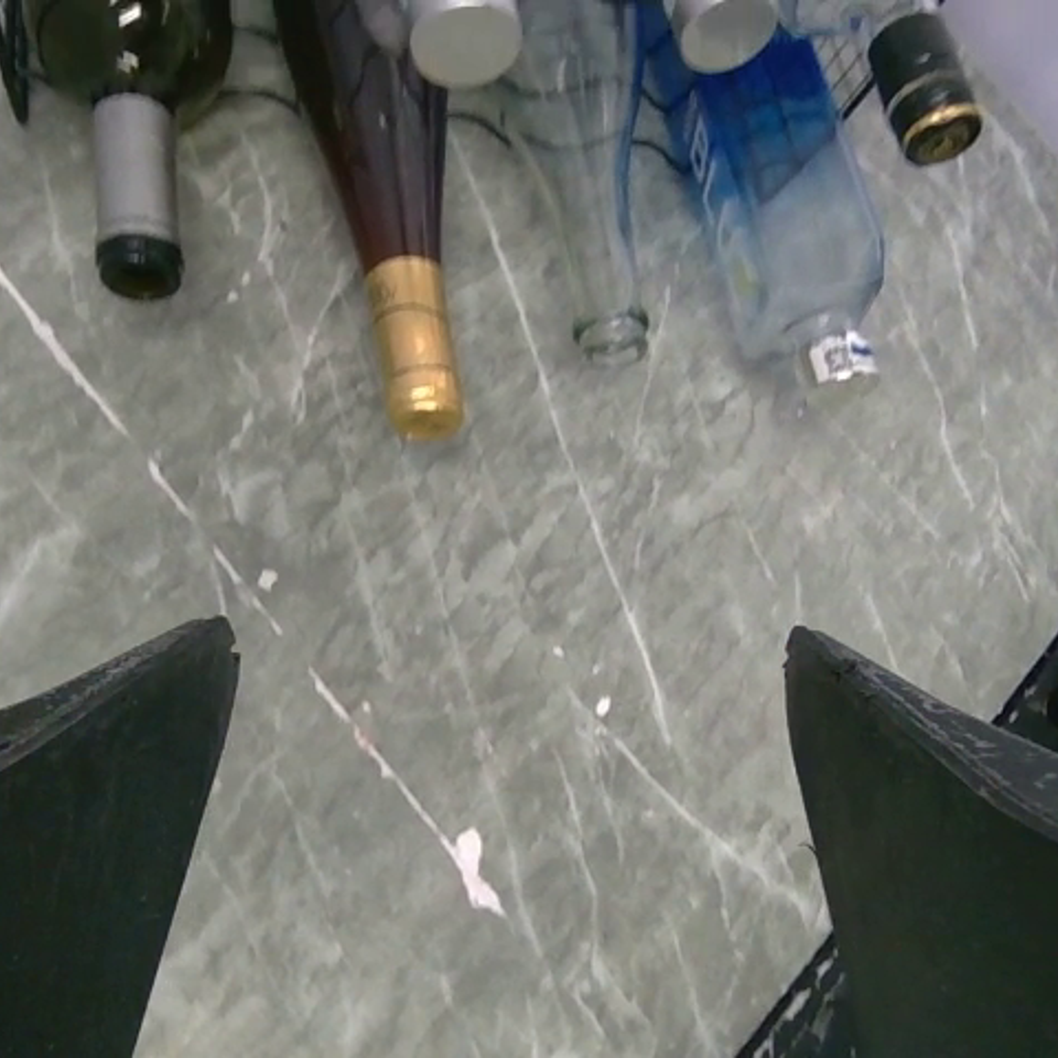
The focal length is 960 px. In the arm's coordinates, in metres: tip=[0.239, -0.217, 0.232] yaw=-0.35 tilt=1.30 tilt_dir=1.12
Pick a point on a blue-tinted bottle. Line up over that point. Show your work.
Blue-tinted bottle: at (752, 120)
Spot straight below the gripper: (315, 805)
Gap right in the picture ≈ 0.155 m
Gap up in the picture ≈ 0.302 m
Picture right, in the arm's axes = (cos(yaw), sin(yaw)) = (cos(-0.35), sin(-0.35)) = (0.939, -0.343)
Picture up, in the arm's axes = (-sin(yaw), cos(yaw)) = (0.343, 0.939)
Move = gap right × picture right + gap up × picture up = 0.155 × (0.939, -0.343) + 0.302 × (0.343, 0.939) = (0.249, 0.230) m
Goal = tip + move = (0.239, -0.217) + (0.249, 0.230) = (0.488, 0.013) m
Distance to move = √(0.249² + 0.230²) = 0.339 m
Lined up before moving (within 0.02 m)? 0.339 ≥ 0.02, so no
